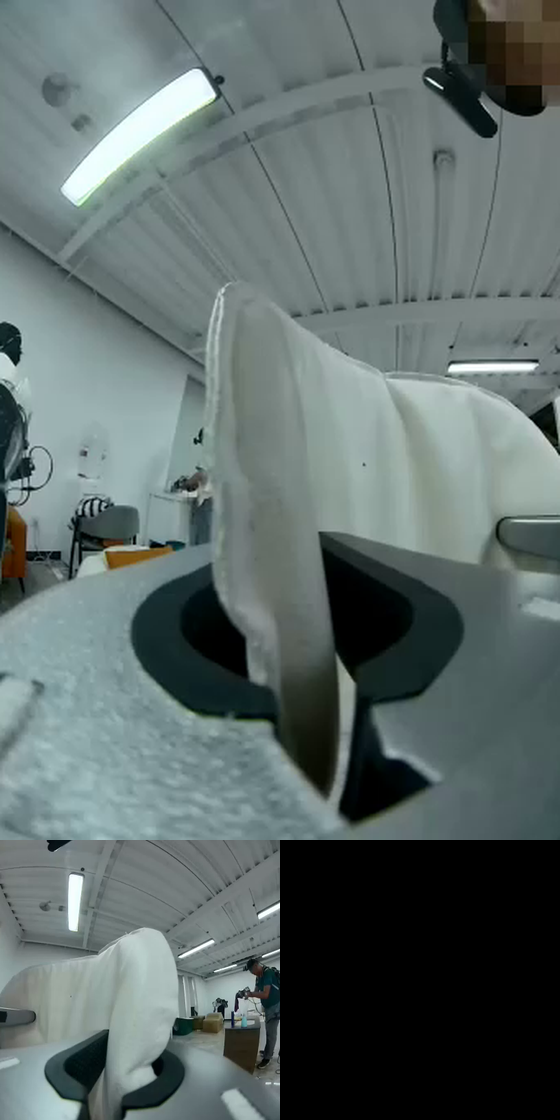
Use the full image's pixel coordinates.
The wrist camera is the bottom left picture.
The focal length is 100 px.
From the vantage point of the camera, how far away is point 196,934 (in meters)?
2.632

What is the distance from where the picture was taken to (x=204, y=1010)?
17.095ft

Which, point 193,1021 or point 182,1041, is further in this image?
point 193,1021

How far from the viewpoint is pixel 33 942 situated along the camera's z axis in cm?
179.2

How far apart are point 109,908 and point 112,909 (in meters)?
0.043

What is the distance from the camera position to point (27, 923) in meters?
1.400

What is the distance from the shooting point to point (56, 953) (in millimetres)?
2229

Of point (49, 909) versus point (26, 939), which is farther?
point (26, 939)

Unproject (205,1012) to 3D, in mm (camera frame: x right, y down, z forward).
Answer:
(3569, 1704, 5211)

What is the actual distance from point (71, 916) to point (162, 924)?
1.917 meters

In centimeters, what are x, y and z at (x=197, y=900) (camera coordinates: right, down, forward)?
(114.8, -147.2, 161.6)

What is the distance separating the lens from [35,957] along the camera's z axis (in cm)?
187.0

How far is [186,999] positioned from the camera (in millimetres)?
4876

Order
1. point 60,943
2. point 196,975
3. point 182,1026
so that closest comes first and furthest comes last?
point 60,943, point 182,1026, point 196,975

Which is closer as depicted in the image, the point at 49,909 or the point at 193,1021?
the point at 49,909

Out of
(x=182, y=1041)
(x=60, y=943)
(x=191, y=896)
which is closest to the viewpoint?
(x=191, y=896)

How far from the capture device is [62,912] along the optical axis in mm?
1532

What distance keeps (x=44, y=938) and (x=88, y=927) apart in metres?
1.535

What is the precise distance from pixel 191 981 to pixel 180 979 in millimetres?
778

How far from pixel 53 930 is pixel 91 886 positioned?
162.2 centimetres

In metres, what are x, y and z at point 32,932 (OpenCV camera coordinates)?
(-2.839, -1.350, 1.703)

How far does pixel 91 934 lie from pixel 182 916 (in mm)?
2248

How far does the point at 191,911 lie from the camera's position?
1906mm
